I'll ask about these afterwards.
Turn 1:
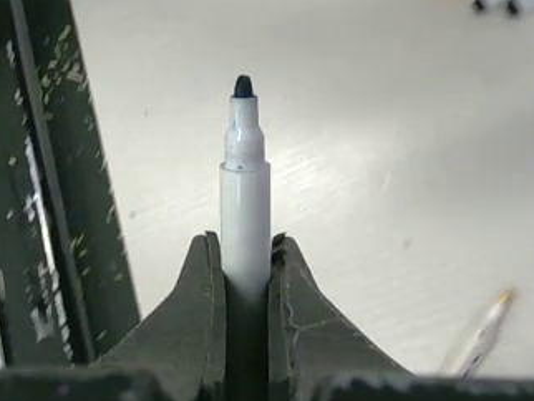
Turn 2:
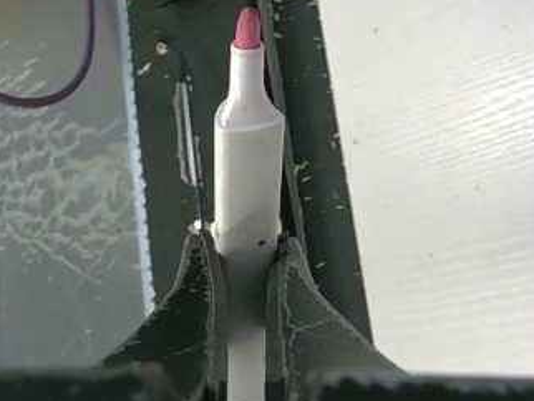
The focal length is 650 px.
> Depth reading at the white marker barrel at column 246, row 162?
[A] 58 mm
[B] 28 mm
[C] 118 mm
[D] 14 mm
[C] 118 mm
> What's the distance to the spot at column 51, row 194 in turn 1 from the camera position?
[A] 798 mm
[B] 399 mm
[B] 399 mm
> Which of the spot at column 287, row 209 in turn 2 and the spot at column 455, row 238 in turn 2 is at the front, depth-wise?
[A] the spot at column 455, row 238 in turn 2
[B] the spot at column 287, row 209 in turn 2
[A] the spot at column 455, row 238 in turn 2
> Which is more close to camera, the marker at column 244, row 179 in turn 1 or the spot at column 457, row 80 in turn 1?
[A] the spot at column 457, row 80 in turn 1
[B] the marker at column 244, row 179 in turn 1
[B] the marker at column 244, row 179 in turn 1
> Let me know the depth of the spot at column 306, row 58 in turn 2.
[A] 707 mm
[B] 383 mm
[B] 383 mm
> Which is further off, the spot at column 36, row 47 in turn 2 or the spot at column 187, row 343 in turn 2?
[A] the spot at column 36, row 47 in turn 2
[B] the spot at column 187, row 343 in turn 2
[A] the spot at column 36, row 47 in turn 2
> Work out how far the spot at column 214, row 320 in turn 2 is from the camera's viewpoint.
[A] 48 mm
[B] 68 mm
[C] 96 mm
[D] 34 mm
[C] 96 mm
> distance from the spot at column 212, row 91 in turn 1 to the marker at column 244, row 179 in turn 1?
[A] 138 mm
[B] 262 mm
[B] 262 mm
